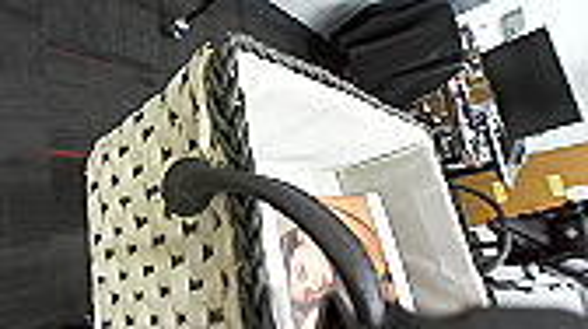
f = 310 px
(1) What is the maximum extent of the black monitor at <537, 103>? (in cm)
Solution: ~54 cm
